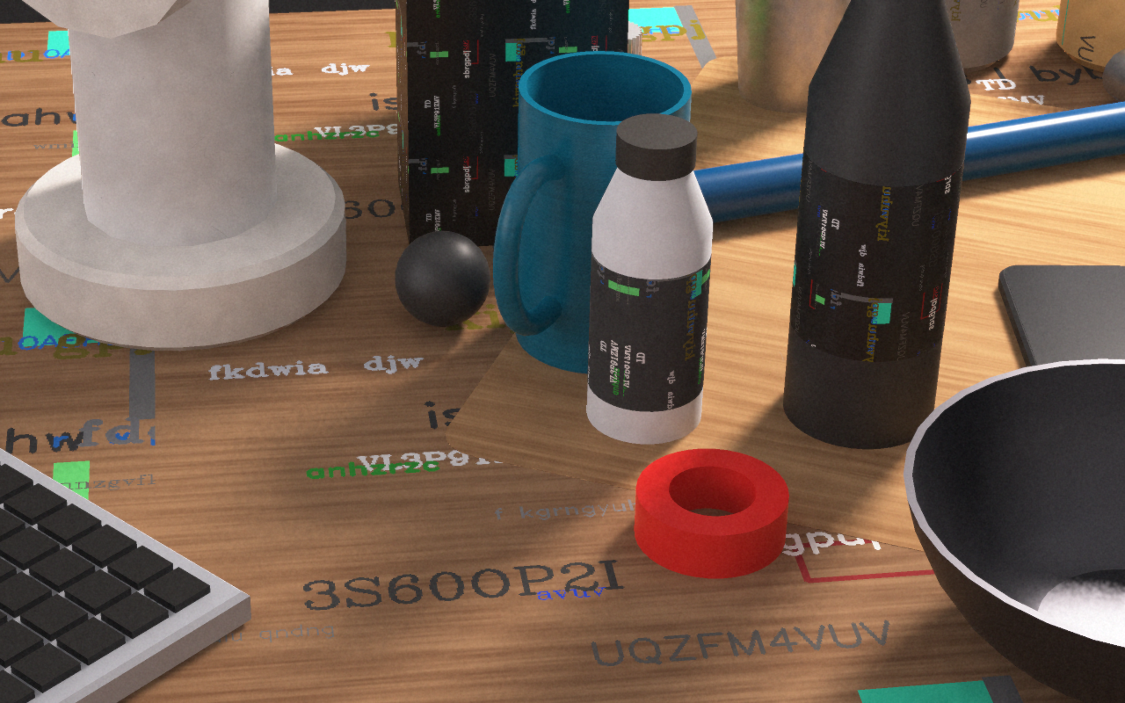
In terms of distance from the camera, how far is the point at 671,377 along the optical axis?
0.93 m

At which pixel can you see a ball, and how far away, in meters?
[442,279], 0.992 meters

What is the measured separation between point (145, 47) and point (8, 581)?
0.767ft

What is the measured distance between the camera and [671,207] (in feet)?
2.94

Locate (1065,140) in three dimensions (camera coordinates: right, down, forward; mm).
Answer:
(236, -99, 1140)

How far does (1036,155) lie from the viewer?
1136 millimetres

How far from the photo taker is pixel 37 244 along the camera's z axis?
1.00 metres

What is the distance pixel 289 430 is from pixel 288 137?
25.7 centimetres

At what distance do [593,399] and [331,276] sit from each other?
0.14 metres

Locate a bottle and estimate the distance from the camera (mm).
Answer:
(649, 286), 907 mm

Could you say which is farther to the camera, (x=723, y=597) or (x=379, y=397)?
(x=379, y=397)

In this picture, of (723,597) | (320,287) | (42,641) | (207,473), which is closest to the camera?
(42,641)

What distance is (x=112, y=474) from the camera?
91.9 centimetres

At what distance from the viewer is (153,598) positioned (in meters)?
0.83

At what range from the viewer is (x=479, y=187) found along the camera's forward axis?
106.1 cm

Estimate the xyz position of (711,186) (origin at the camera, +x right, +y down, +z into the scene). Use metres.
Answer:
(0.066, -0.073, 1.082)

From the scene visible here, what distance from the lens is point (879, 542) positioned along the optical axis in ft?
2.93

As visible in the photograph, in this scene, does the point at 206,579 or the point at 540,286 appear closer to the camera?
the point at 206,579

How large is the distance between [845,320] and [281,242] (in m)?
0.24
